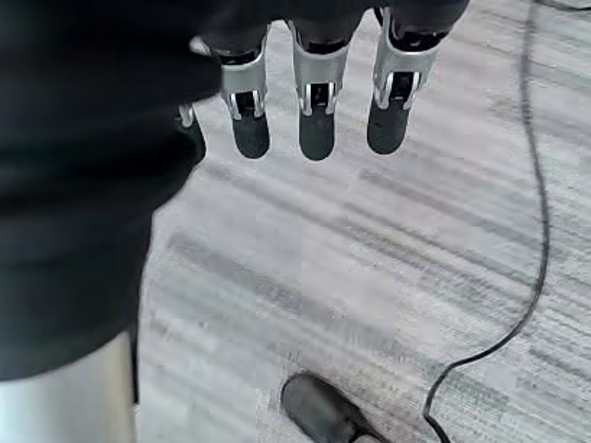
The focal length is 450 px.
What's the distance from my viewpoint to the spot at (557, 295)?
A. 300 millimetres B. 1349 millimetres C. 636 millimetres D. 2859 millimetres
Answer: C
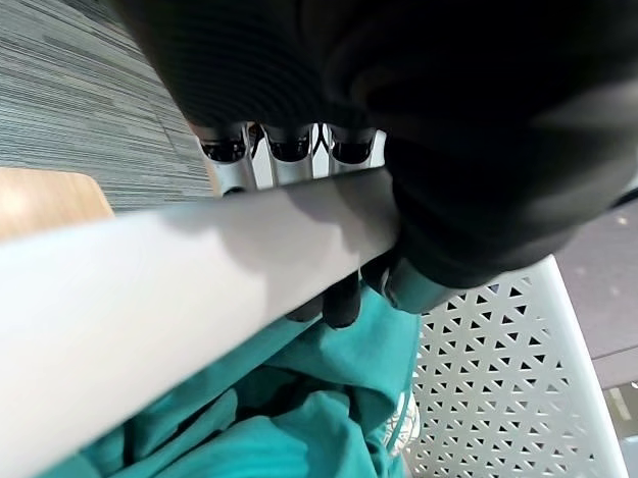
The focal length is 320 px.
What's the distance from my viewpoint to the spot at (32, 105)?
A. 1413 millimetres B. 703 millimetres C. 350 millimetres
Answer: B
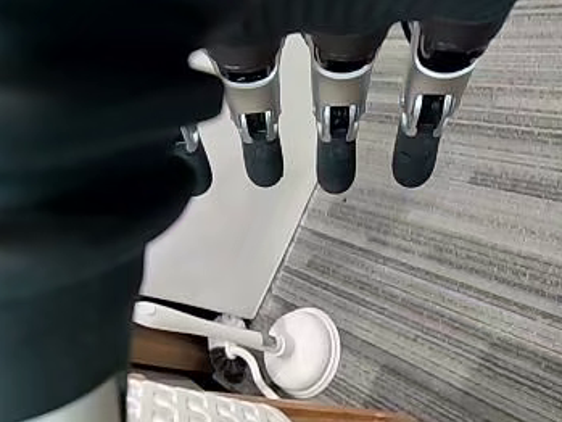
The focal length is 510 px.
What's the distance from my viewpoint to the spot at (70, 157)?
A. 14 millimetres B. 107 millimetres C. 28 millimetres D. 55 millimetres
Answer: D
